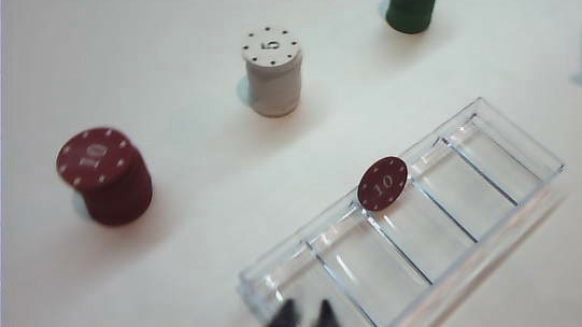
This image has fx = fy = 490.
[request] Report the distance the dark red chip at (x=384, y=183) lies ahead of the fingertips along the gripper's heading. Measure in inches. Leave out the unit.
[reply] 7.4
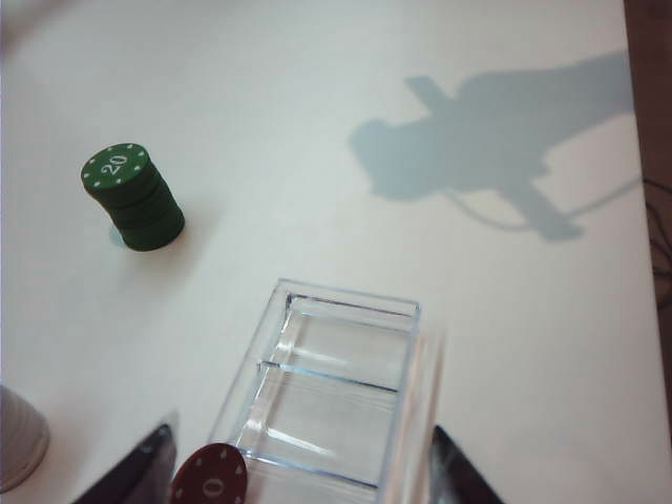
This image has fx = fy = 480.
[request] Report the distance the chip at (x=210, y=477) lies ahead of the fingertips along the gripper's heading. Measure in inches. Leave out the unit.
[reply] 2.2
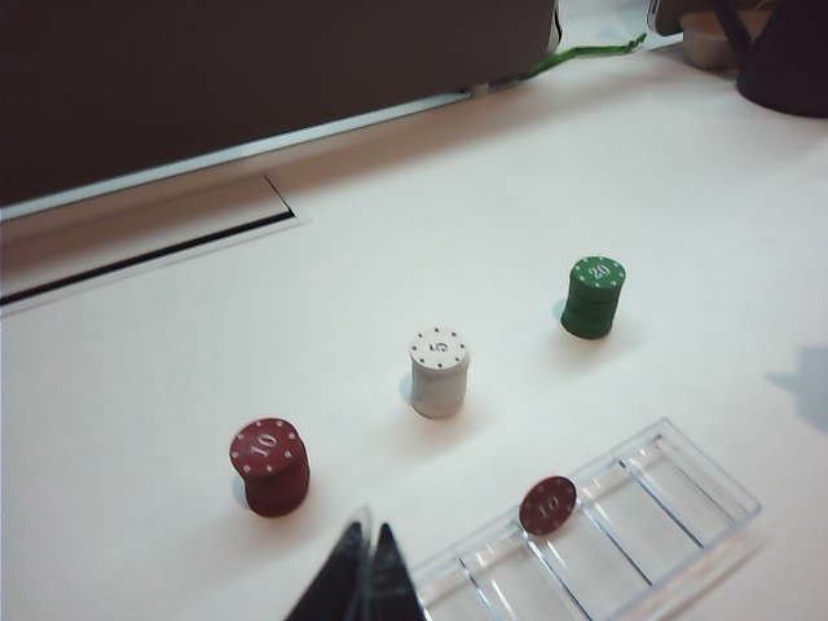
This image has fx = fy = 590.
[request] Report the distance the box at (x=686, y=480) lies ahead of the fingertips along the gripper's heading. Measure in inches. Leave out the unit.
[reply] 8.4
